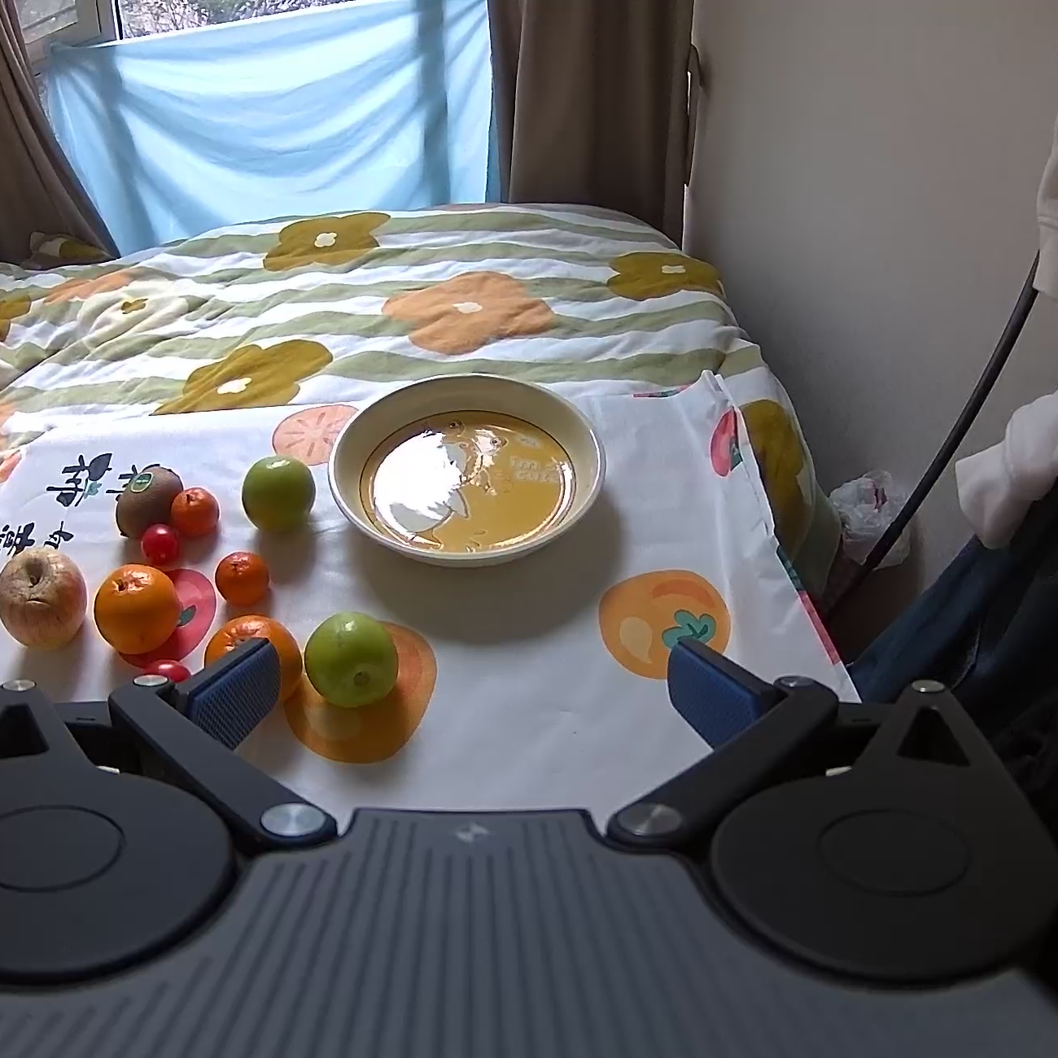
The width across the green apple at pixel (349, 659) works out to 5.3 centimeters.
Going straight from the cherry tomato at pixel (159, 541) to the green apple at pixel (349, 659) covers 19.3 centimeters.
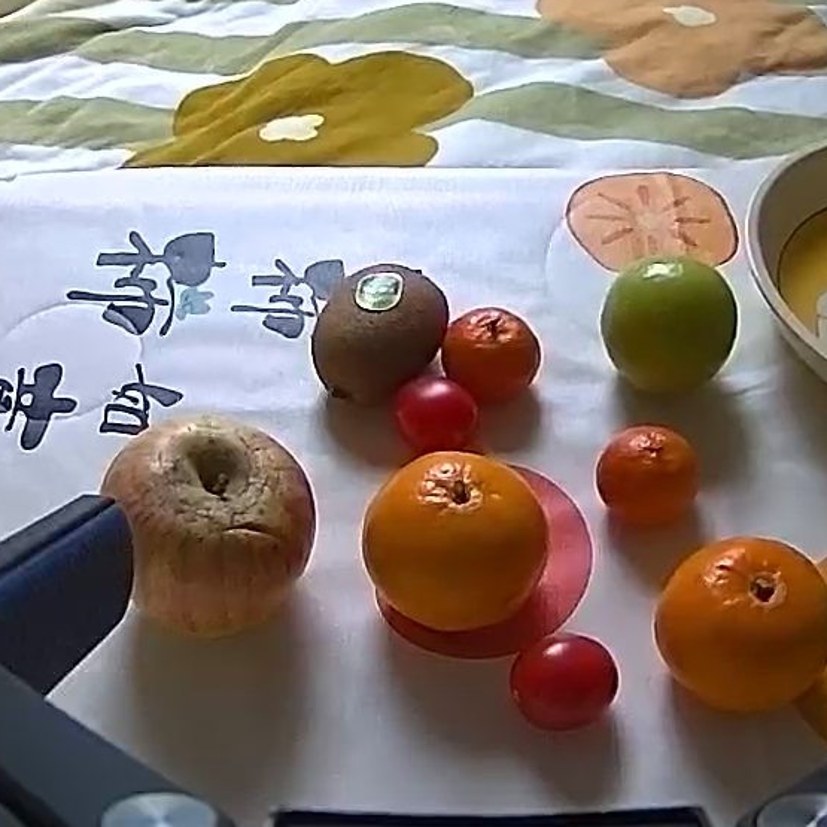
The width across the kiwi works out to 4.7 centimeters.
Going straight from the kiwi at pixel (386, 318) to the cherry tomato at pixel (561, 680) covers 16.1 centimeters.
